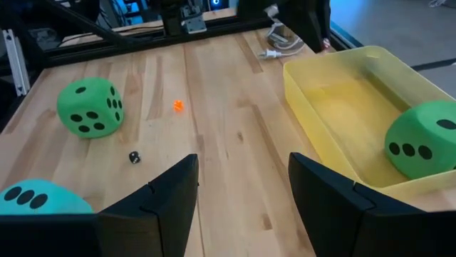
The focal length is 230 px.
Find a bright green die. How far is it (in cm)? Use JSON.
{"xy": [89, 102], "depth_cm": 36.3}
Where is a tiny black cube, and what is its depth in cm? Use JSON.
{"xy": [135, 158], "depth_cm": 36.3}
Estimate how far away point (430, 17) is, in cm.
240.4
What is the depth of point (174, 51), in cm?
60.5
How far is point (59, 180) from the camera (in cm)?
35.7
